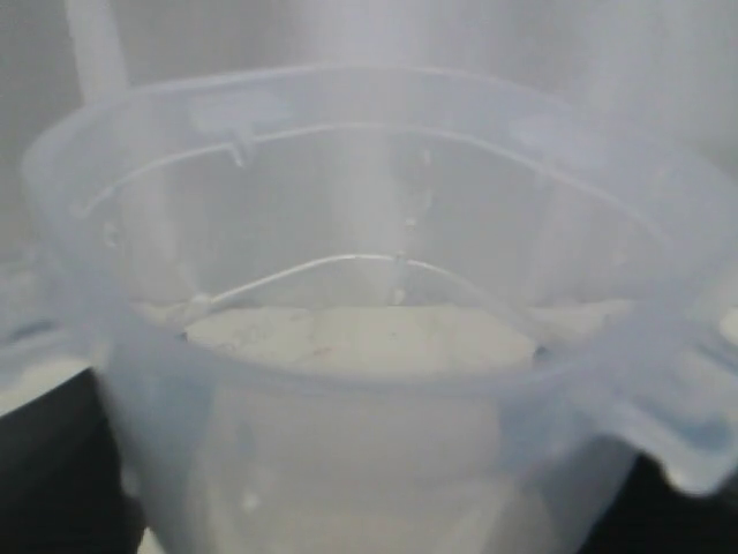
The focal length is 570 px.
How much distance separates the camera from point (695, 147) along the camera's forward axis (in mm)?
340

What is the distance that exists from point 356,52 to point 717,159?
230 mm

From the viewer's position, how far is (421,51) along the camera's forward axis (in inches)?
11.43

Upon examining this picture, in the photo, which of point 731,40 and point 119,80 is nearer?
point 119,80

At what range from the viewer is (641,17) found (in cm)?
29.4

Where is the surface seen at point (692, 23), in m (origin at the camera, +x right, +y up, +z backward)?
(0.170, 0.119, -0.299)

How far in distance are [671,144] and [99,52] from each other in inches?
12.22

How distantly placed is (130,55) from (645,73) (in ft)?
0.871

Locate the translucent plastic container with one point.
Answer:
(369, 369)

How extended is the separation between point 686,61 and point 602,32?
5.4 centimetres

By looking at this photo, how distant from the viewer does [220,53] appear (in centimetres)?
27.5

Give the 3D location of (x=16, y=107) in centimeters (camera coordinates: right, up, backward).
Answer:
(-17.1, 7.0, -28.1)

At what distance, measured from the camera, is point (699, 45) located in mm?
306

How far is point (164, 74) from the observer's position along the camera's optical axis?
27.8 centimetres

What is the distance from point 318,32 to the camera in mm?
275

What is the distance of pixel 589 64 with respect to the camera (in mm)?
304

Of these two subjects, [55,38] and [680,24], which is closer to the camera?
[55,38]
